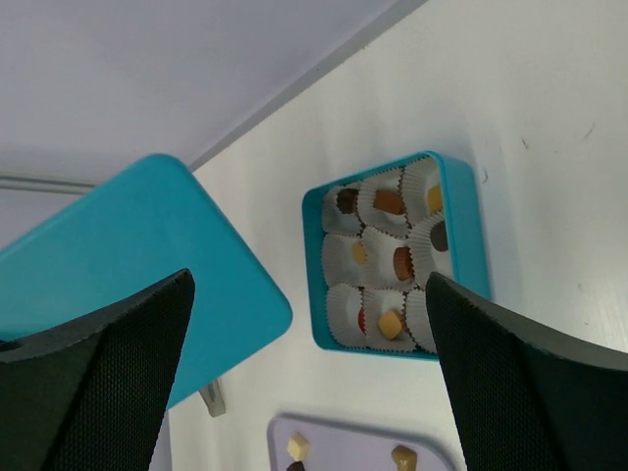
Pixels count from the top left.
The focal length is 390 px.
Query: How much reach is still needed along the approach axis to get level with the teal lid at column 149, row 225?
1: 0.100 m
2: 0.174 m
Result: 1
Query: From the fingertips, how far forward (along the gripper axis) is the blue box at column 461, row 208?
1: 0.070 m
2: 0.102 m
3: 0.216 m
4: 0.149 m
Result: 4
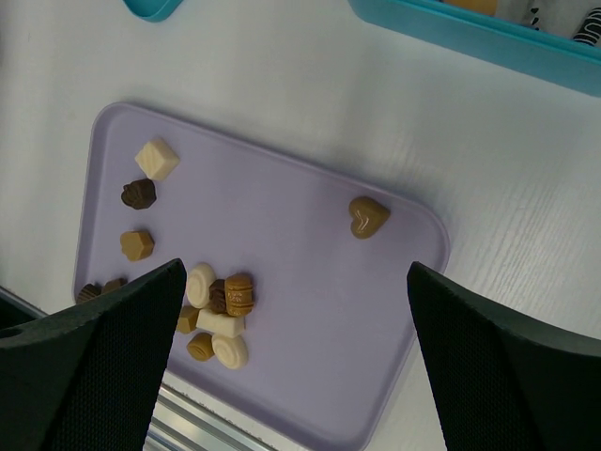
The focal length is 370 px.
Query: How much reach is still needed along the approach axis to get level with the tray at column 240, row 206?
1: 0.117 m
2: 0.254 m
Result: 1
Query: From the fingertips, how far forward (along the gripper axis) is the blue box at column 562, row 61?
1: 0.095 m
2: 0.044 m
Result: 1
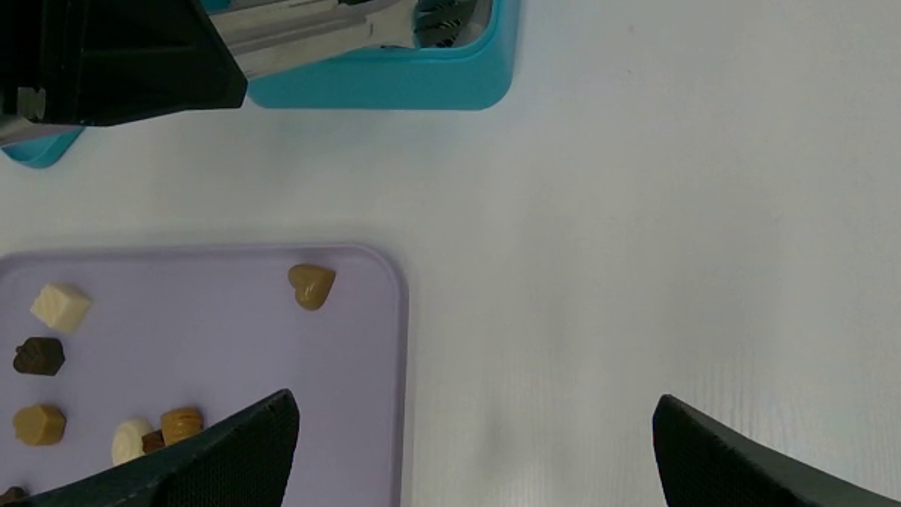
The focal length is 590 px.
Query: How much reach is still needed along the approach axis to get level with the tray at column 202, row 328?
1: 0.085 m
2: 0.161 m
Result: 2
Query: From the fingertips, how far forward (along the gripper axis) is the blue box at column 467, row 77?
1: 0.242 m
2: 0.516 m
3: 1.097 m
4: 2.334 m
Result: 1
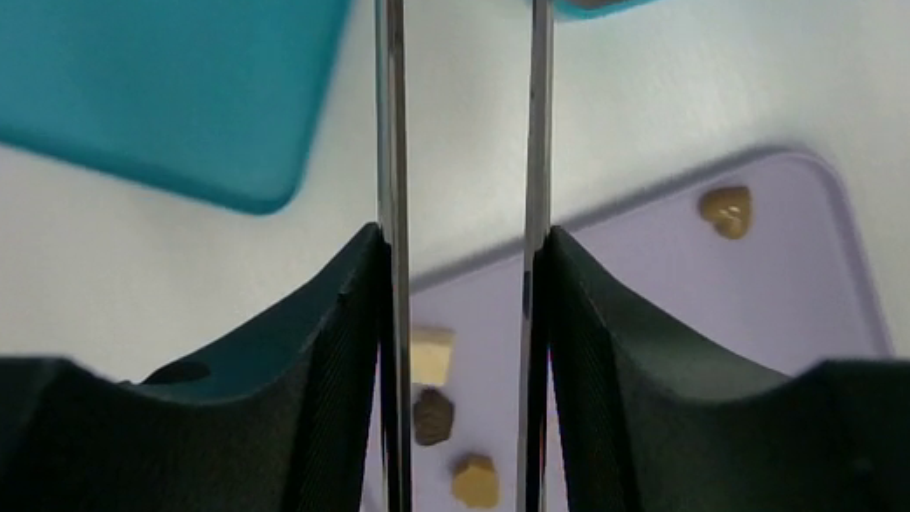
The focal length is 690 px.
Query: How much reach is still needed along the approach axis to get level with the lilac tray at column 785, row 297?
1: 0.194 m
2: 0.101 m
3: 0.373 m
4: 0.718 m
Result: 2
